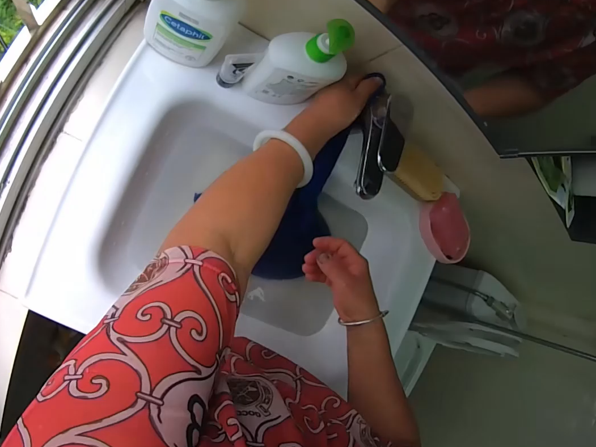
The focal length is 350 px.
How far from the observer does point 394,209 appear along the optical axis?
0.61 m

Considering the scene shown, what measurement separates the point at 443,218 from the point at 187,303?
489mm

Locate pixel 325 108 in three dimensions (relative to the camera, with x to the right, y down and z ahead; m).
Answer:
(0.034, -0.133, 0.393)

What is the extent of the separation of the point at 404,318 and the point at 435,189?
0.769 feet

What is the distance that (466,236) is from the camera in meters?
0.62

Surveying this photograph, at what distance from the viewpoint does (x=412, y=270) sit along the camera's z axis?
60.6 cm

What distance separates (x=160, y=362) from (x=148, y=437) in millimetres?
47

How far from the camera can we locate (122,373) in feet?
0.50

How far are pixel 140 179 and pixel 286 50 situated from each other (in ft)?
0.85

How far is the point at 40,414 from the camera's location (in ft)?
0.39

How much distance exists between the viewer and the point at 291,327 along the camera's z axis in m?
0.60

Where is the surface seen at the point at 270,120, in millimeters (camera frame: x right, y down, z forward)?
(-37, -149, 488)

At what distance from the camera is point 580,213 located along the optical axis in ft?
1.14

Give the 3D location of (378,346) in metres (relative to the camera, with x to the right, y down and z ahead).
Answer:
(0.109, 0.157, 0.430)

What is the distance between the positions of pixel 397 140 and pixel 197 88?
0.27 meters

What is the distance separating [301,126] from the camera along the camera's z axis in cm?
38.2

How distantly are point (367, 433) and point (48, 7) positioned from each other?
671mm

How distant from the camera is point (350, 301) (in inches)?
16.99
